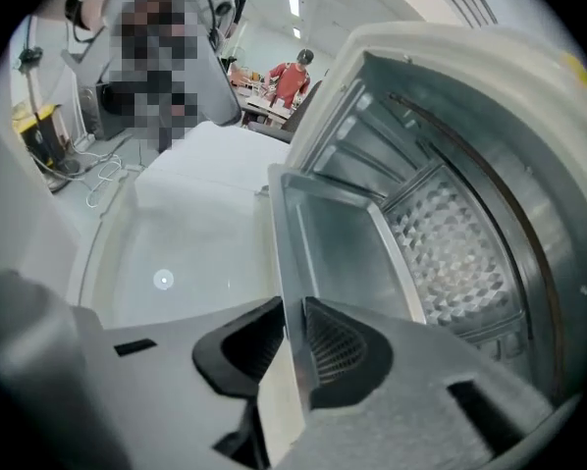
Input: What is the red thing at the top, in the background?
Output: It is a person-like figure with a red upper body and a dark head.
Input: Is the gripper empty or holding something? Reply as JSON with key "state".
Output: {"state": "holding something"}
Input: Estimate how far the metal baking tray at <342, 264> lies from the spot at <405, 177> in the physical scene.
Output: Close to 0.218 metres.
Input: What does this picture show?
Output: A robot gripper holds the edge of a metal tray in front of an open oven-like appliance, with a white work surface beside it and a cluttered room behind.
